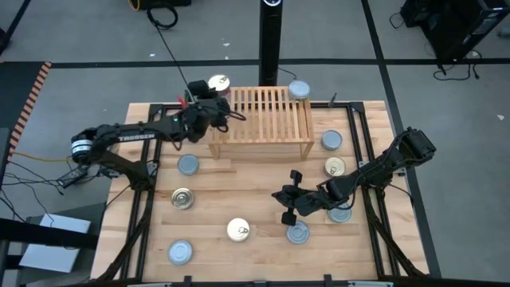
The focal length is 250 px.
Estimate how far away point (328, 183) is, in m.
0.766
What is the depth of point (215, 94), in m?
0.896
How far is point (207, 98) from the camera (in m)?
0.822
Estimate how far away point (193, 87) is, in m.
0.780
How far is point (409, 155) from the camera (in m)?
0.706
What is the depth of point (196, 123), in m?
0.732
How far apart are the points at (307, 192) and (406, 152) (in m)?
0.308
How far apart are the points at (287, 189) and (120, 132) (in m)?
0.505
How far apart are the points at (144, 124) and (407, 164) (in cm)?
72.9
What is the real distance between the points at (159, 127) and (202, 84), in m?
0.182
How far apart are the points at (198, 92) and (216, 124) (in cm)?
14.7
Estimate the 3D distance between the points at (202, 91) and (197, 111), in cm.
11.4
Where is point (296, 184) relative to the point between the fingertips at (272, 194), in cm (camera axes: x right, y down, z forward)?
8.2, -4.5, -4.5
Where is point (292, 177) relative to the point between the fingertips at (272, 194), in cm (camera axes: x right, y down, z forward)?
6.4, -7.1, -5.6
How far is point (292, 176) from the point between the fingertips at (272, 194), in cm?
11.2
